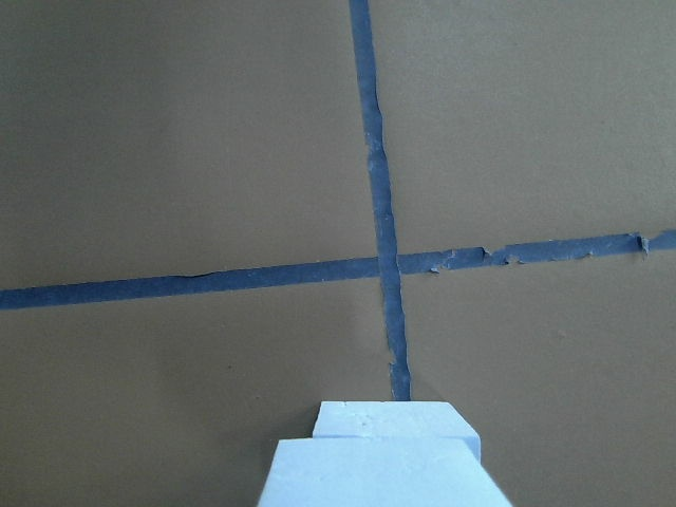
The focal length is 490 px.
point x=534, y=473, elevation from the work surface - 0.0 inches
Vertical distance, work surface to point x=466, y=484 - 4.1 inches
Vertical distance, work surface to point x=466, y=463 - 3.6 inches
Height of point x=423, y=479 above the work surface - 4.1 inches
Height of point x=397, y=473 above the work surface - 4.0 inches
